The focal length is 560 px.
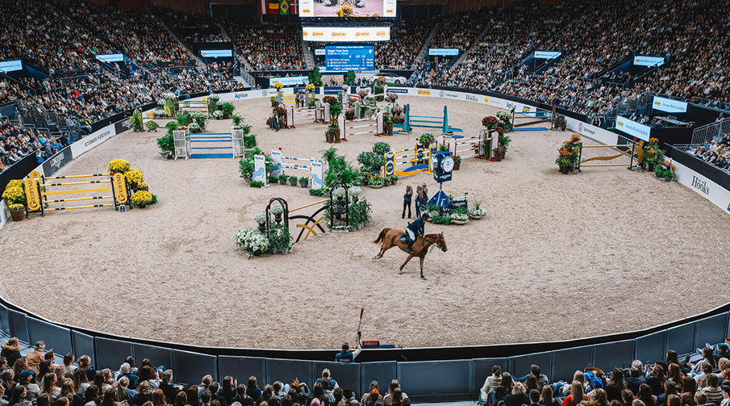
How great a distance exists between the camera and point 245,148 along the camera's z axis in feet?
90.2

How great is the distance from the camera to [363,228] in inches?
708

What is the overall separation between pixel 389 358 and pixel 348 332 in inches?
94.4

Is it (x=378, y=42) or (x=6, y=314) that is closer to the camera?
(x=6, y=314)

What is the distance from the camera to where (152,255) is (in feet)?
51.6

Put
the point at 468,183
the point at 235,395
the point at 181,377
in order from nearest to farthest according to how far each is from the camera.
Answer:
the point at 235,395, the point at 181,377, the point at 468,183

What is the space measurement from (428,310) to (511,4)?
55.5m

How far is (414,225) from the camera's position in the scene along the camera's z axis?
1389 centimetres

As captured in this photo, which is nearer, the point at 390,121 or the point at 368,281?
the point at 368,281

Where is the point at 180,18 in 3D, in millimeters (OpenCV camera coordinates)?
(-19147, -19064, 58250)

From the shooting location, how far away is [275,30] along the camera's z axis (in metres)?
63.3

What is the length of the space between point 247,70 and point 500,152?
36.5 meters

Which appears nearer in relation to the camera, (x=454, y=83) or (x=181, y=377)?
(x=181, y=377)

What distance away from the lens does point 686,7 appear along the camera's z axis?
3828cm

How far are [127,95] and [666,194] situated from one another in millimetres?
35059

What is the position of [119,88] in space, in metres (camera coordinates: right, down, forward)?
(-17.71, -8.27, 40.59)

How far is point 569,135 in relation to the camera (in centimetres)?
3328

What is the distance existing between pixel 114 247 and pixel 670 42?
118 feet

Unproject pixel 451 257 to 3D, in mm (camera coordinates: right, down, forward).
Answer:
(2391, 1520, 15570)

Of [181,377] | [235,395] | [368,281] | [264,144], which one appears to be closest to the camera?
[235,395]

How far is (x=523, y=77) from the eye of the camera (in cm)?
4694

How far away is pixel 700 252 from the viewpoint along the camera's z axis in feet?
51.7

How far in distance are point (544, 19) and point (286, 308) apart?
1933 inches
